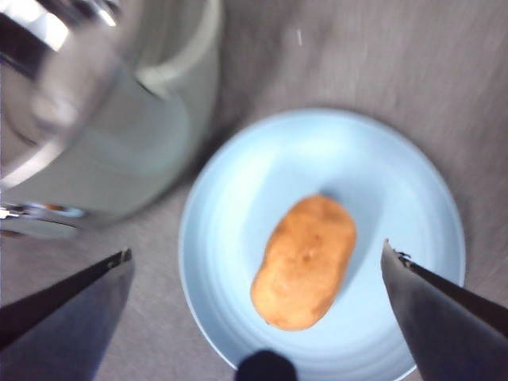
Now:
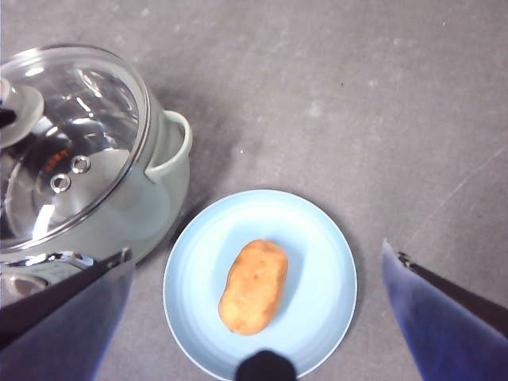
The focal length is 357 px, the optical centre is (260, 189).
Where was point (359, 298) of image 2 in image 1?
hidden
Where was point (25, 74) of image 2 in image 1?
out of view
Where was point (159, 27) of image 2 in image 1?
out of view
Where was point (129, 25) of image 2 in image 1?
out of view
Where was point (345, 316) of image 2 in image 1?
hidden
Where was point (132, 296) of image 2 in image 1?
[142, 240]
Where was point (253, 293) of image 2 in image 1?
[302, 282]
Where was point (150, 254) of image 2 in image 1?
[163, 187]
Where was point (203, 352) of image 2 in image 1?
[228, 331]
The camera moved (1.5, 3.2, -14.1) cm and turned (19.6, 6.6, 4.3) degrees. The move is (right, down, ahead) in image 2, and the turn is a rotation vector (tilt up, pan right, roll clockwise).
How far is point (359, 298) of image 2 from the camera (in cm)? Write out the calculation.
Match in image 1: hidden, so can't triangulate
Estimated depth ≈ 37.0 cm
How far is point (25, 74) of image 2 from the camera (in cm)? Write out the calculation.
Match in image 1: out of view, so can't triangulate
Estimated depth ≈ 40.0 cm
